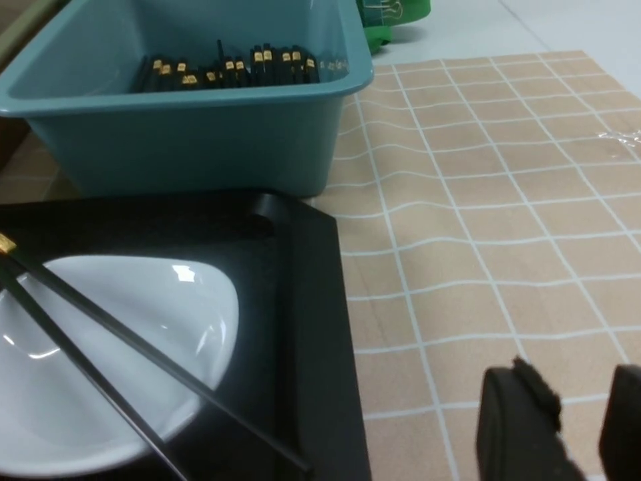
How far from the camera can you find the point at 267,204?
15.72 inches

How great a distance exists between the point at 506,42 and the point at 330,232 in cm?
41.7

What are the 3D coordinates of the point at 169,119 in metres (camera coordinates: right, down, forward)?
(-0.087, -0.070, 0.356)

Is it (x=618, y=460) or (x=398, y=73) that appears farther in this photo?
(x=398, y=73)

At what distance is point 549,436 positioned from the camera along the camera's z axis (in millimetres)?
85

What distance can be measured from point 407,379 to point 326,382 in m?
0.056

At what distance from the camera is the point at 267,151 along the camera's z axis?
383 mm

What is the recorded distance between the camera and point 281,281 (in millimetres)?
350

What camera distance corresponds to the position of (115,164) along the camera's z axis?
0.387m

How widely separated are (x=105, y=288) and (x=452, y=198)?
0.230m

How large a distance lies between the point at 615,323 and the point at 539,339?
0.043m

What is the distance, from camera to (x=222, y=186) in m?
0.409

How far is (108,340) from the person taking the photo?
0.301 m

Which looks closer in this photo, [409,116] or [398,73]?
[409,116]

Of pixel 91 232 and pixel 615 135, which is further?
pixel 615 135

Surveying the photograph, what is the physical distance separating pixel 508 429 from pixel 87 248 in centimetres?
34.4

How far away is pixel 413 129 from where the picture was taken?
19.59 inches

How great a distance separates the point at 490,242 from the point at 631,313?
9.0 cm

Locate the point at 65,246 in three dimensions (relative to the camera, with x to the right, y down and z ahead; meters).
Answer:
(-0.159, 0.004, 0.386)

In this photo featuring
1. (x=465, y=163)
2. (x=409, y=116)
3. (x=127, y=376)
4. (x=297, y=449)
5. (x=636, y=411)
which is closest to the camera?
(x=636, y=411)

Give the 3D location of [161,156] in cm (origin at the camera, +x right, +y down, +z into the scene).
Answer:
(-9.9, -5.2, 38.3)

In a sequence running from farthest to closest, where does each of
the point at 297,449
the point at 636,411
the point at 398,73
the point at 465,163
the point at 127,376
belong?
1. the point at 398,73
2. the point at 465,163
3. the point at 127,376
4. the point at 297,449
5. the point at 636,411

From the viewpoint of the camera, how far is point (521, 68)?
59.0 cm
